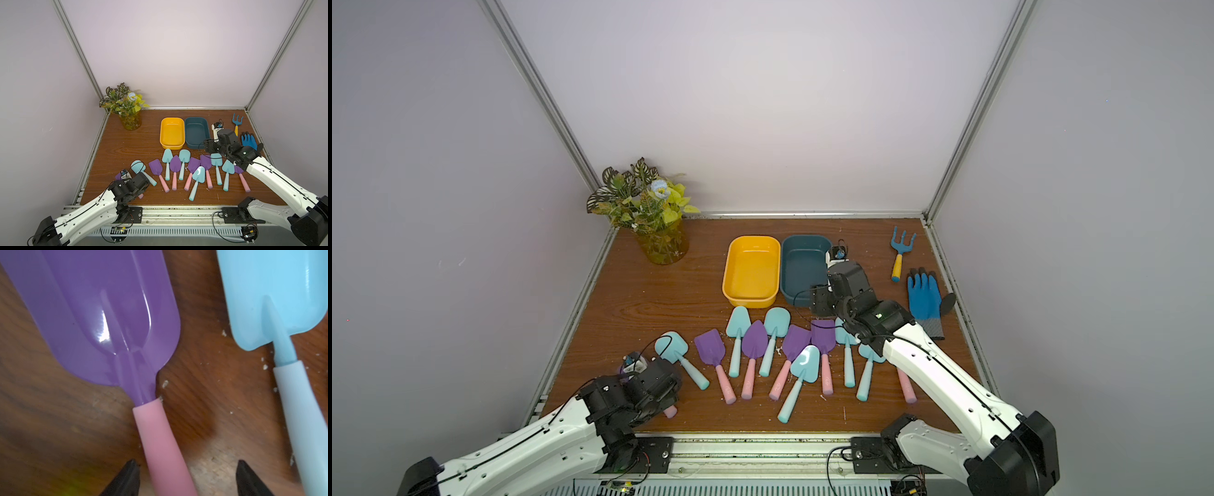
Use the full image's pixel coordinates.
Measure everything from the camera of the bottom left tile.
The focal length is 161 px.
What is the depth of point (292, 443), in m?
0.11
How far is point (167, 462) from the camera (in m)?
0.10
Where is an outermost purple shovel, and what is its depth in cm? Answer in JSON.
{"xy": [94, 297], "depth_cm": 9.0}
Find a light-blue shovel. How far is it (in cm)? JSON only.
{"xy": [273, 278], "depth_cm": 10.8}
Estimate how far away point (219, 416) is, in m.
0.11
